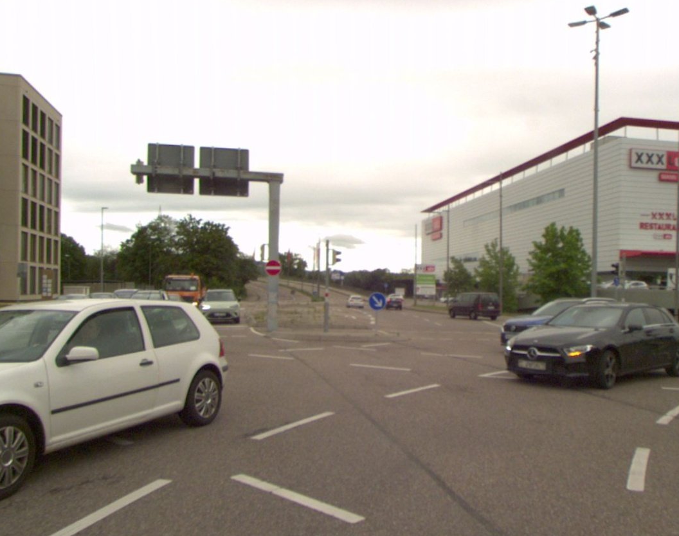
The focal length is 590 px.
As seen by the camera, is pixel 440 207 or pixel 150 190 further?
pixel 440 207

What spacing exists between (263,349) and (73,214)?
58.5 m

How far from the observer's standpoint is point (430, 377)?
11181 mm

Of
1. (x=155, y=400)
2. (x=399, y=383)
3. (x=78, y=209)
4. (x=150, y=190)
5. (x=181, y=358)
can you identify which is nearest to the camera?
(x=155, y=400)

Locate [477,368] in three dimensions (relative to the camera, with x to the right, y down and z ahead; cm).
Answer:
(308, 224, 1259)

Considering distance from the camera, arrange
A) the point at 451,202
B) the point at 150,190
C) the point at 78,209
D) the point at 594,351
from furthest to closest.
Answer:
1. the point at 78,209
2. the point at 451,202
3. the point at 150,190
4. the point at 594,351

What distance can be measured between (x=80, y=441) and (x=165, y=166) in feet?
60.0

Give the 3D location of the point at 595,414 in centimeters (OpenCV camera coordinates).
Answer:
(364, 207, 793)

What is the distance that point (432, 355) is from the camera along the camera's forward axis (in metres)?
15.4

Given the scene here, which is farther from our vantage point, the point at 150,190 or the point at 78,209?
the point at 78,209

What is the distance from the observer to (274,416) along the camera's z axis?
7652 mm

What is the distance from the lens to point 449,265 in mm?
62364

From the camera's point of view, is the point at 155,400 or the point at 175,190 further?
the point at 175,190

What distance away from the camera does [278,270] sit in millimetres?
21811

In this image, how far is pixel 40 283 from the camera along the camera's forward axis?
67.6 meters

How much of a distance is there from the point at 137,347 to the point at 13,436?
92.1 inches

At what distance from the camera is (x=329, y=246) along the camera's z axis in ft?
72.5

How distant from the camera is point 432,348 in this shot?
17.7 m

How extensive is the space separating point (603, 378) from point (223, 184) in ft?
53.4

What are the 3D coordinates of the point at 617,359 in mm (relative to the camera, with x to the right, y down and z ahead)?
(4795, 1587, 9659)

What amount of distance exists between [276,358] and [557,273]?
40.6 metres

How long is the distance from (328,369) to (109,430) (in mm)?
7217

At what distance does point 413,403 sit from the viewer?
8.50 metres
